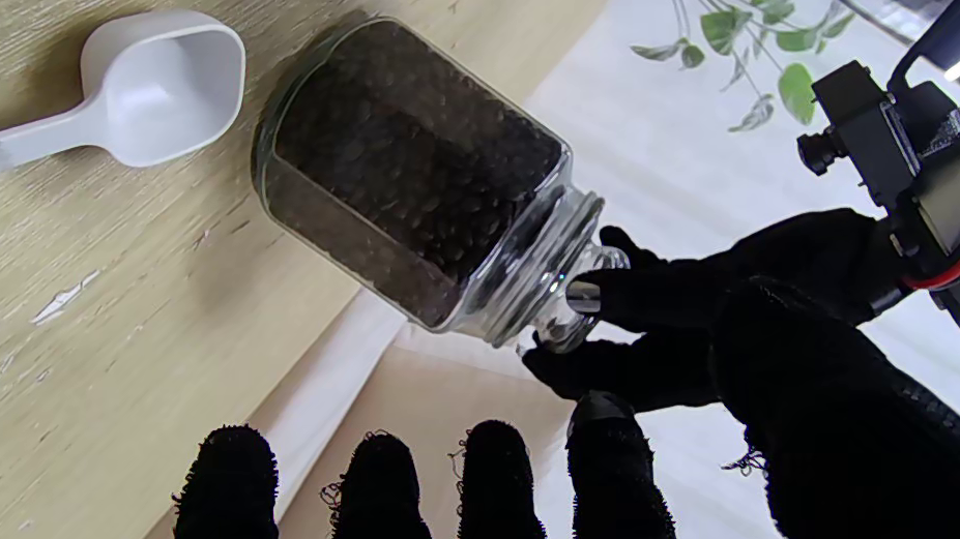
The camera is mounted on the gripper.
Measure the jar for me, longest side. Answer in a sentence.
In real life, the jar is about 15.3 centimetres long.

The white plastic scoop and the jar: which one is nearer to the camera? Answer in a sentence.
Between the white plastic scoop and the jar, the one more in the foreground is the white plastic scoop.

Does the jar measure wider than 20 centimetres across? True or false?
false

How far is the jar at pixel (x=413, y=175) to the white plastic scoop at pixel (x=165, y=56)? Answer in a sentence.
The distance separating the jar at pixel (x=413, y=175) and the white plastic scoop at pixel (x=165, y=56) is roughly 10.1 centimetres.

